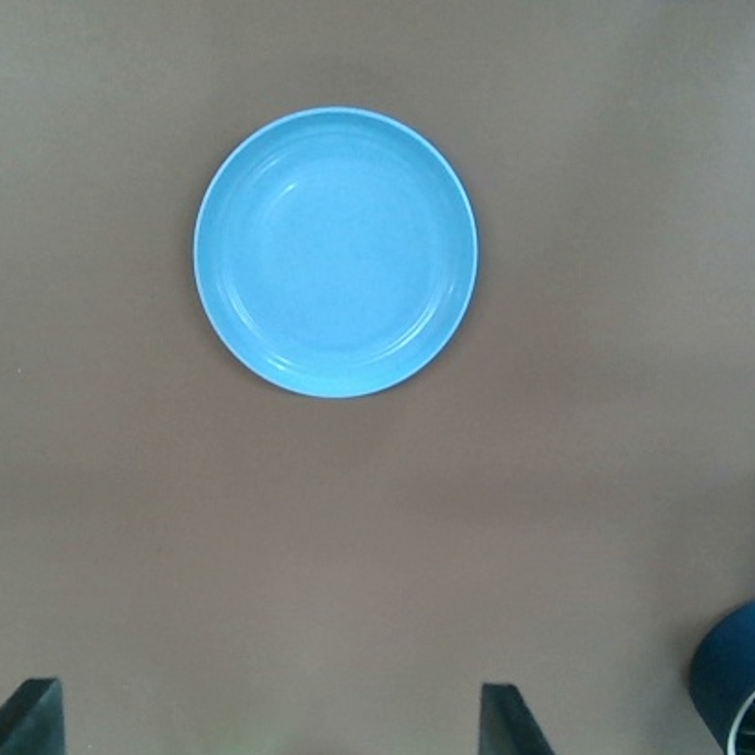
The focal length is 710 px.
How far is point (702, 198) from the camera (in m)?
0.497
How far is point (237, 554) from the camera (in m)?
0.602
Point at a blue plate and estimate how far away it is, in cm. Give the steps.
Location: (334, 233)
Edge pixels: (336, 109), (336, 396)
Span in pixels = 396 - 109 = 287 px
Real span ≈ 20.0 cm
Depth = focal length × real span / span in pixels = 710 × 20.0 / 287 = 49.5 cm
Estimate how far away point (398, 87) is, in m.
0.480
